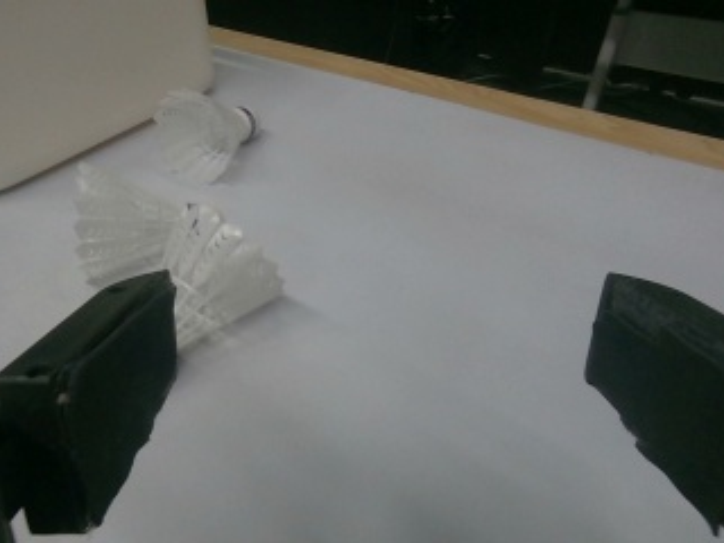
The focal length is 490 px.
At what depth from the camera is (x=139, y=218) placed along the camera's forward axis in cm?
25.3

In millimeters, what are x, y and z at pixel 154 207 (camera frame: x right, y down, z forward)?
(-114, -36, 264)

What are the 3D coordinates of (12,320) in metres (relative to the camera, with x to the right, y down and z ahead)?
(-0.183, 0.026, 0.245)

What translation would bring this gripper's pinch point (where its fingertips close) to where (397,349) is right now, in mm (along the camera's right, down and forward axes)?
(15, 31, 125)

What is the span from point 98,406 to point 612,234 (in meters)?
0.306

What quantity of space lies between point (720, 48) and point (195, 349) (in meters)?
1.764

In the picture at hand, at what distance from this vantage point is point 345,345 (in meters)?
0.239

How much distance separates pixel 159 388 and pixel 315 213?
0.243 meters

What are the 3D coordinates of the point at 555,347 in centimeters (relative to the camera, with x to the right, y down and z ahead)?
(9.2, 3.6, 24.0)

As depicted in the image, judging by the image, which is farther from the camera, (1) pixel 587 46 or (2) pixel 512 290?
(1) pixel 587 46

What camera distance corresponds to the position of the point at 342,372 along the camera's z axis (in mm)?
227

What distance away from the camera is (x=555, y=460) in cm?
19.8

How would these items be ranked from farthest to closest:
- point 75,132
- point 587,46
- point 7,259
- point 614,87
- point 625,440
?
point 614,87, point 587,46, point 75,132, point 7,259, point 625,440

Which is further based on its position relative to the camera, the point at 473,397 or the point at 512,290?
the point at 512,290

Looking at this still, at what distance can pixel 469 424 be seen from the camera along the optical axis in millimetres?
209

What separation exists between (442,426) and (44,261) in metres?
0.244

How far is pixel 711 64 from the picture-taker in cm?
147.9

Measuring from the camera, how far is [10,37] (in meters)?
0.286

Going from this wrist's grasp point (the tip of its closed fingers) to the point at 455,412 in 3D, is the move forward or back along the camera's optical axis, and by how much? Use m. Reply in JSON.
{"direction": "forward", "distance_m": 0.100}

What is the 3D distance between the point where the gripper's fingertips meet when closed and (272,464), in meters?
0.114

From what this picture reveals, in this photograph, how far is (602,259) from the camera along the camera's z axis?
0.287m

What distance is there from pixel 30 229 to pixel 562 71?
1.868 meters

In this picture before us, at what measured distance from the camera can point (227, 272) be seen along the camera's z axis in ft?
0.708

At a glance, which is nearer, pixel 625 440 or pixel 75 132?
pixel 625 440

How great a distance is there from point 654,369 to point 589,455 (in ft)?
0.475

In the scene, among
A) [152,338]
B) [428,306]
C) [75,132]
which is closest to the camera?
[152,338]

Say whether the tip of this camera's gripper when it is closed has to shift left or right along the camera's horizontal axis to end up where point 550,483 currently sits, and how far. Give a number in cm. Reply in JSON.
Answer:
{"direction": "right", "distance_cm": 7.0}
